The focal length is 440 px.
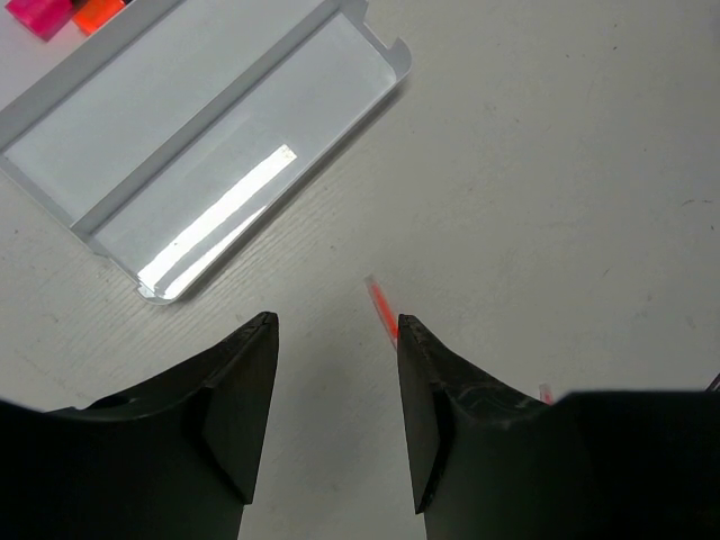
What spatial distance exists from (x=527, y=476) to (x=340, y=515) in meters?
0.343

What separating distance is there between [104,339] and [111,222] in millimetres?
84

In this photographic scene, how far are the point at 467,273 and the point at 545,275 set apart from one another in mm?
74

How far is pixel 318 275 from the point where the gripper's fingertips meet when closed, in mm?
199

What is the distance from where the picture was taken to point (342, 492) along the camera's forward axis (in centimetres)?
34.6

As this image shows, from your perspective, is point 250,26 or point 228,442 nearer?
point 228,442

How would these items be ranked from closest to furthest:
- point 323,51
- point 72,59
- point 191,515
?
1. point 191,515
2. point 72,59
3. point 323,51

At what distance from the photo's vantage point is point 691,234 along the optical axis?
1.374 feet

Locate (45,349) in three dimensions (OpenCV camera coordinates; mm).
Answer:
(-214, 53, 306)

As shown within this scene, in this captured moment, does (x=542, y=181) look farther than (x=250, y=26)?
Yes

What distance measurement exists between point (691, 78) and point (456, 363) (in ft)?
1.621

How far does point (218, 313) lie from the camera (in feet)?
1.085

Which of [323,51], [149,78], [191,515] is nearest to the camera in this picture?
[191,515]

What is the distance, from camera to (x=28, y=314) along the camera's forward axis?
305 mm

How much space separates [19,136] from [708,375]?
614 mm

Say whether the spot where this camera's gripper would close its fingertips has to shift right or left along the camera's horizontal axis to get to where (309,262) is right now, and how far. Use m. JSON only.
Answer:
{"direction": "left", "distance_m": 0.027}

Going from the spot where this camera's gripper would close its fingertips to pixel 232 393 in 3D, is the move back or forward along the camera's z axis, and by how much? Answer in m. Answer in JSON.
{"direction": "back", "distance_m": 0.054}

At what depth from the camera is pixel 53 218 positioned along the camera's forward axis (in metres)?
0.310

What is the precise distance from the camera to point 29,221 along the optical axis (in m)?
0.306

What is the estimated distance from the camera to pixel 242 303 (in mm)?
334

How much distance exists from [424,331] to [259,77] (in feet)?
0.935

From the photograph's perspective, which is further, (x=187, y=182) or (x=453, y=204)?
(x=453, y=204)

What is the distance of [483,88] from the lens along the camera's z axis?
0.379 meters

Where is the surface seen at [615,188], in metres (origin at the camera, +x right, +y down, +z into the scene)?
(0.244, -0.079, 0.403)

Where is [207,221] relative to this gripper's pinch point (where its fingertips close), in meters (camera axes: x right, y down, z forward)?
(-0.102, -0.056, 0.179)

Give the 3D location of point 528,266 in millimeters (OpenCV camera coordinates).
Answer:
(154, -7, 383)

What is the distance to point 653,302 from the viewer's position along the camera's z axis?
0.408m
